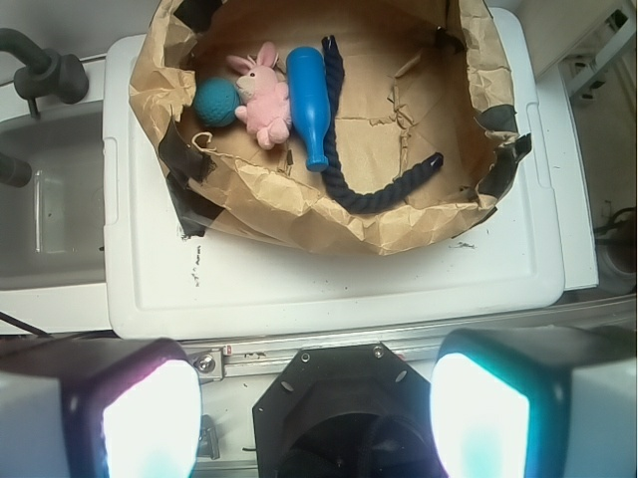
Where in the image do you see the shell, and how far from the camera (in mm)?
Shell not visible.

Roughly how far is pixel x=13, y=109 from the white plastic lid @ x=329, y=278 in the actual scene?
373 millimetres.

